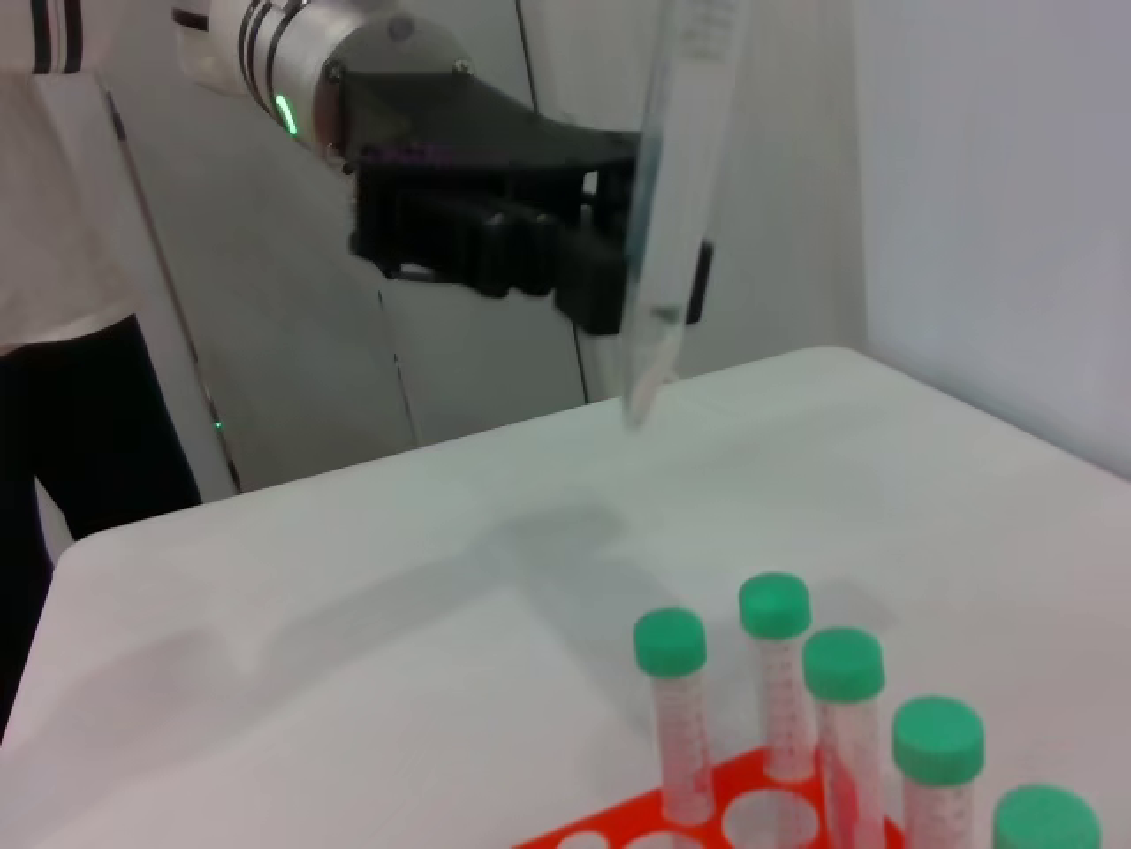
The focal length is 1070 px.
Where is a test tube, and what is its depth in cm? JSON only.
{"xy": [937, 733], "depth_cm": 25.4}
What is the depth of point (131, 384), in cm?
120.9
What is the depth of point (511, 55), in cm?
181.7
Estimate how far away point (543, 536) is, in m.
0.653
